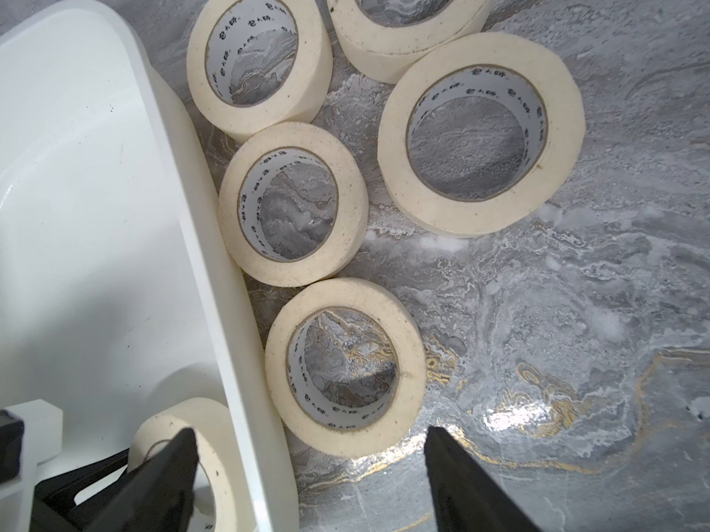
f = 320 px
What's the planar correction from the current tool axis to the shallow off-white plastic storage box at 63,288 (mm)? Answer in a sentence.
To center the shallow off-white plastic storage box at 63,288 on the tool axis, the gripper moves 267 millimeters left and 87 millimeters down.
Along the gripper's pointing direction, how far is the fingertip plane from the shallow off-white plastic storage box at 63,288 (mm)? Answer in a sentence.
The approach-axis offset between the TCP and the shallow off-white plastic storage box at 63,288 is 230 millimeters.
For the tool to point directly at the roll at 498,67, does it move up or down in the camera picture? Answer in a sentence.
To line up on the roll at 498,67, the camera view shows the gripper should go up.
